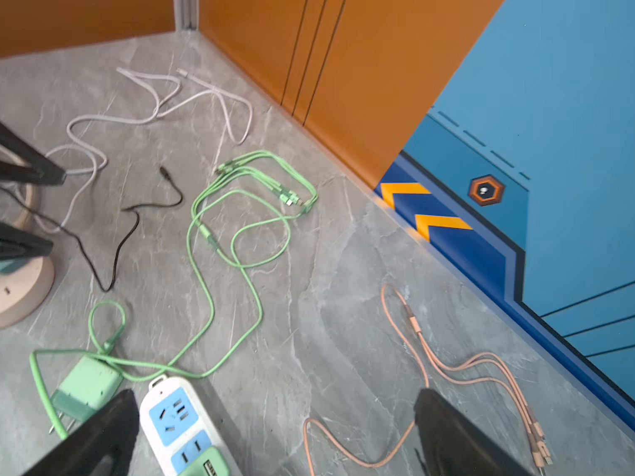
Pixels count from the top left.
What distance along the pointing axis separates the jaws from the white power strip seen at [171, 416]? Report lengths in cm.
10.4 centimeters.
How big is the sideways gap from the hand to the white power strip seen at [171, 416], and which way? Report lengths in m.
0.100 meters left.
